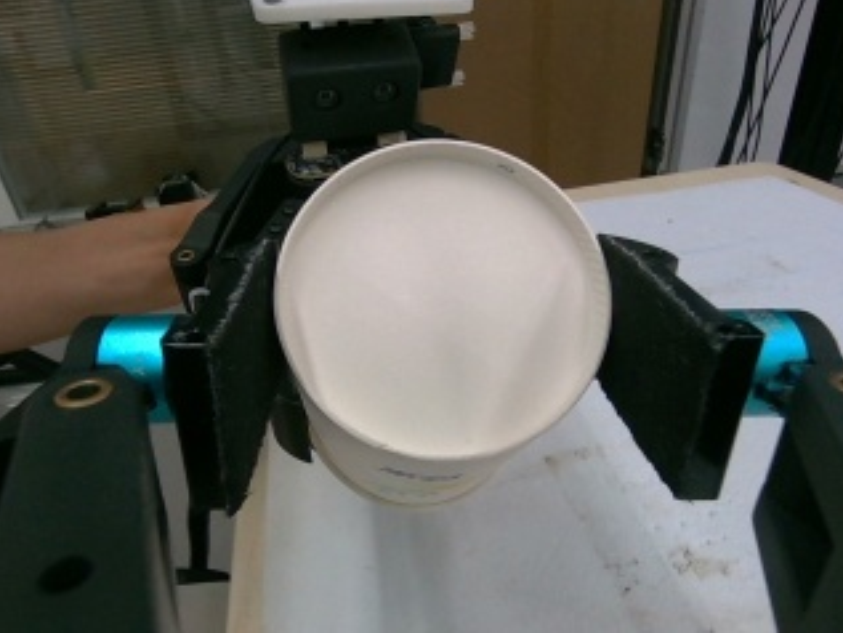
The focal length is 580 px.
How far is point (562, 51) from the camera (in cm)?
172.7
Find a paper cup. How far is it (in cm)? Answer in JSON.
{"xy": [442, 285], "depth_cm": 10.0}
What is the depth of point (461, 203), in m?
0.103
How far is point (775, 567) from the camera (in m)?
0.074
